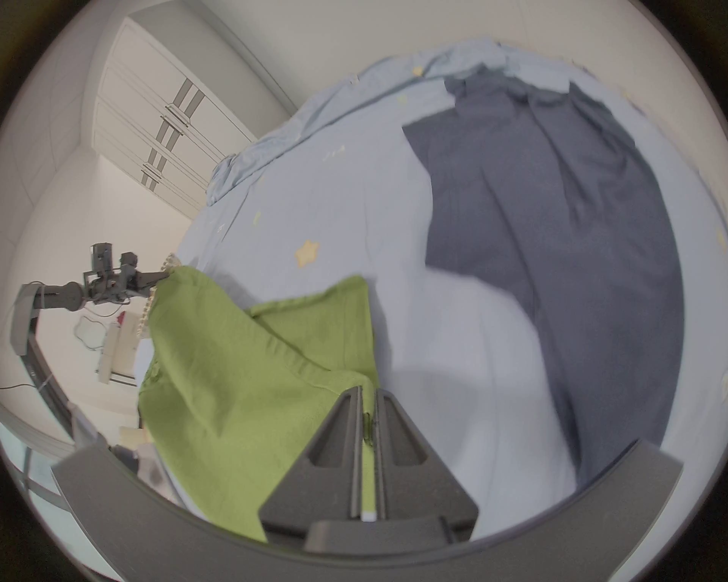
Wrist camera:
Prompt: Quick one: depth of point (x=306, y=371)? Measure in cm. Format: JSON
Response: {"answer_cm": 15}

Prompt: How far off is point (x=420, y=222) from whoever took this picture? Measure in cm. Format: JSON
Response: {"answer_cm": 17}

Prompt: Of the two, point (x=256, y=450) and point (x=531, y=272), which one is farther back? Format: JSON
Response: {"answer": "point (x=256, y=450)"}

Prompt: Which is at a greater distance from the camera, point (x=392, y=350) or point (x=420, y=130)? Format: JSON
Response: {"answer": "point (x=420, y=130)"}

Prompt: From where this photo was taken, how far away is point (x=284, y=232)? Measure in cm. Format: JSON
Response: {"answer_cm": 27}

